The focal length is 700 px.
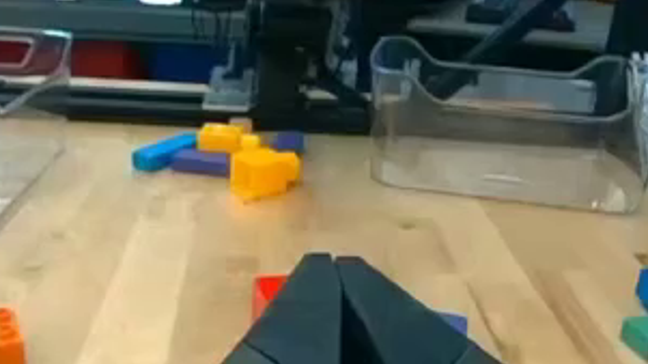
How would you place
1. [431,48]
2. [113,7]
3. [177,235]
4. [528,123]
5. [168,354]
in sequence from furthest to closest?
[113,7]
[431,48]
[528,123]
[177,235]
[168,354]

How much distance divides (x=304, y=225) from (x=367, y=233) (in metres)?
0.046

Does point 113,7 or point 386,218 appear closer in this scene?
point 386,218

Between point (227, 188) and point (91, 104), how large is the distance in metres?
0.229

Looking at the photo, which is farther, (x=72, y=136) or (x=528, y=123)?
(x=72, y=136)

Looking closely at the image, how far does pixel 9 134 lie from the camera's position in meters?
0.516

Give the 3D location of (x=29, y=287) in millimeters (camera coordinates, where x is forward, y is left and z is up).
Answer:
(410, 179, -64)

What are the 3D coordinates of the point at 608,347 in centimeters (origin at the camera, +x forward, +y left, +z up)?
(41.3, -16.1, -9.5)

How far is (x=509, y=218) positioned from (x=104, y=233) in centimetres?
31.1

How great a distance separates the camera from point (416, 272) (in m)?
0.471

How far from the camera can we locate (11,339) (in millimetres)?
343

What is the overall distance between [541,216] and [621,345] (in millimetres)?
171

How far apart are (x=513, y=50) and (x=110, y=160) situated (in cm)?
52.8

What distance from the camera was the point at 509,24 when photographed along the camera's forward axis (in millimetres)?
782

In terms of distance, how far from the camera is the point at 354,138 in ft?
2.332

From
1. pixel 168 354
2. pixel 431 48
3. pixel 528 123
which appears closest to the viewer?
pixel 168 354

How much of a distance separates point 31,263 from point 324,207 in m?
0.223

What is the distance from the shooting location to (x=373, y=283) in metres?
0.095

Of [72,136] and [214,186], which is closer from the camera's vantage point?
[214,186]

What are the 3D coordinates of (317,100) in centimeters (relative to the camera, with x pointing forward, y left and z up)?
(73.3, 0.9, 8.6)

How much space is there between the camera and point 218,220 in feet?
1.689

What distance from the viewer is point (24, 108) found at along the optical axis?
20.59 inches

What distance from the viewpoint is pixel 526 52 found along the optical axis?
2.895 feet
